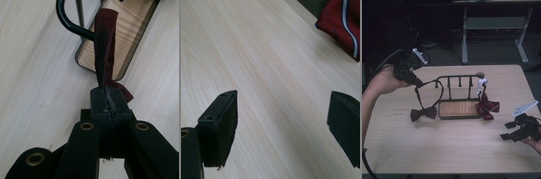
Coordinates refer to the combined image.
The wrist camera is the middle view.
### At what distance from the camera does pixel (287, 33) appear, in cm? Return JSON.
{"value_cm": 19.7}

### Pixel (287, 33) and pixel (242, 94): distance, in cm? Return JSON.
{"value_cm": 9.2}

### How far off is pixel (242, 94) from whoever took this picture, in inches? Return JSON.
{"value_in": 7.2}

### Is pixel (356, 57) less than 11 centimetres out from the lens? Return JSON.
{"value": false}

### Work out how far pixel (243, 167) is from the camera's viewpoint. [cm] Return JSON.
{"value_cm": 15.7}

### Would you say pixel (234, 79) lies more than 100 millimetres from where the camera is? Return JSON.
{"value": true}

